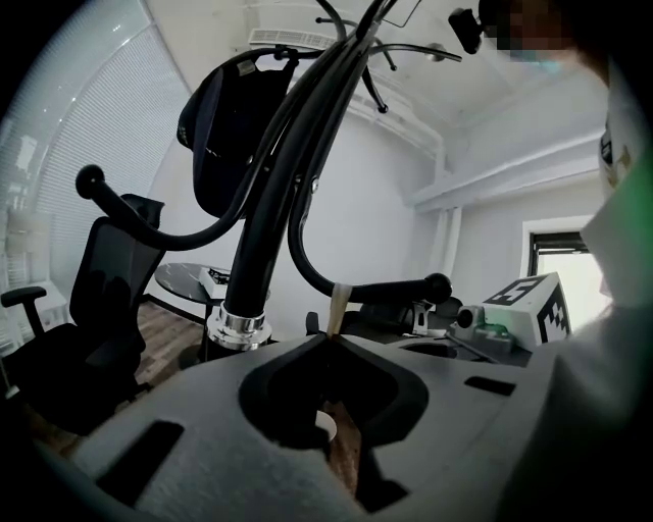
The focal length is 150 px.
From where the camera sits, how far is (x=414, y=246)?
1.746 m

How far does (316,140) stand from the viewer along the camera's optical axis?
10.7cm

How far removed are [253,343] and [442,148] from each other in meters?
2.215

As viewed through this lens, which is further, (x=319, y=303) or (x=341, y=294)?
(x=319, y=303)

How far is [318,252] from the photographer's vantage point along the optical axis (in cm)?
153.3

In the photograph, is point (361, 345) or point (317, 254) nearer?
point (361, 345)

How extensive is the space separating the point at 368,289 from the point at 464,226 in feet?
6.150

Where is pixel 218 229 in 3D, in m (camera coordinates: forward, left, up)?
(0.089, 0.072, 0.020)

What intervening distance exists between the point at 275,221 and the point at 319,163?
2.24 inches

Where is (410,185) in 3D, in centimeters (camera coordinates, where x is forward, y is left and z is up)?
(169.2, -104.9, 93.8)

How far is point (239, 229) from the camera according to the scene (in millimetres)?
1418

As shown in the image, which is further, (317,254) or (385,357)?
(317,254)

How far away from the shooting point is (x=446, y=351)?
0.108m

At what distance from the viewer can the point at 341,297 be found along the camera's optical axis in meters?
0.109

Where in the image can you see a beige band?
(339, 299)

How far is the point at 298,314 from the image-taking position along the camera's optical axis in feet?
4.985

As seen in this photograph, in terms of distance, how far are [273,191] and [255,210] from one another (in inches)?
0.74

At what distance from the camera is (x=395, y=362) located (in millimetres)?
64
